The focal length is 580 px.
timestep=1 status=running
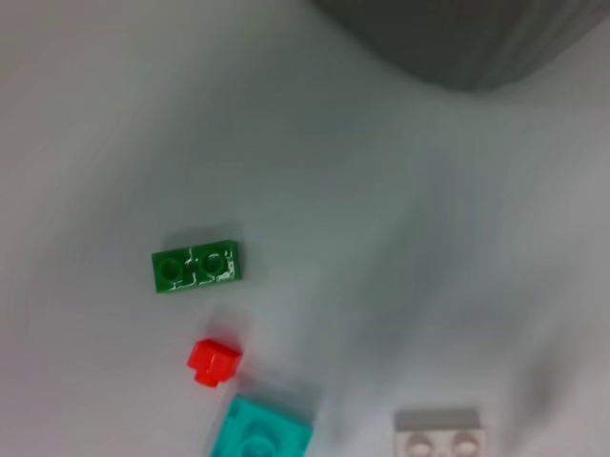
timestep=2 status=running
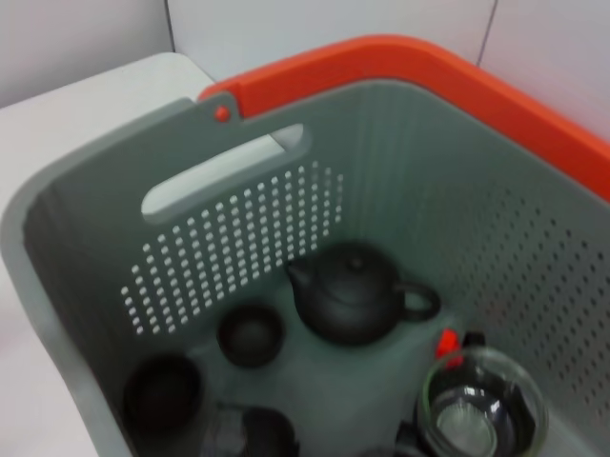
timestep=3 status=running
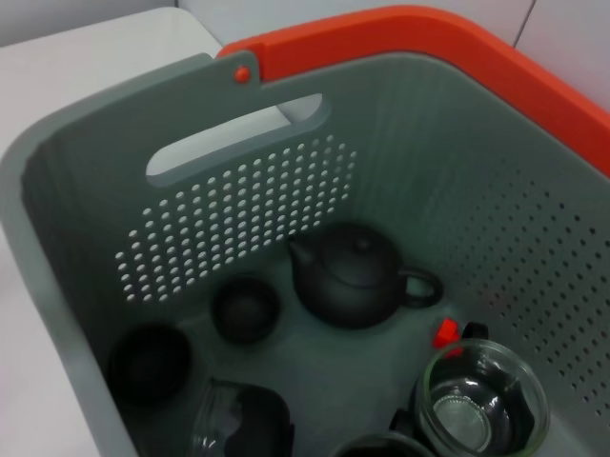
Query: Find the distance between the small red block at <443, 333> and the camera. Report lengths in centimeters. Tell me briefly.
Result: About 39.2 cm from the camera.
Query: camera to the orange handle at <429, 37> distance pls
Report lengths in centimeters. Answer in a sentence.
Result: Its depth is about 31.4 cm.
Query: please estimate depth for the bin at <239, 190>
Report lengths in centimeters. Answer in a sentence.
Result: It's roughly 33.6 cm from the lens.
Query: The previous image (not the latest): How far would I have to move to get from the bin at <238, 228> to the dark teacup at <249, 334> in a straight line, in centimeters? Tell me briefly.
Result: Just about 8.3 cm.
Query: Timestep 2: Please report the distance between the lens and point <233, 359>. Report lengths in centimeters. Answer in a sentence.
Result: I'd say 39.0 cm.
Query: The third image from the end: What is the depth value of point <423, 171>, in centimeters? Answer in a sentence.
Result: Point <423, 171> sits about 22.1 cm away.
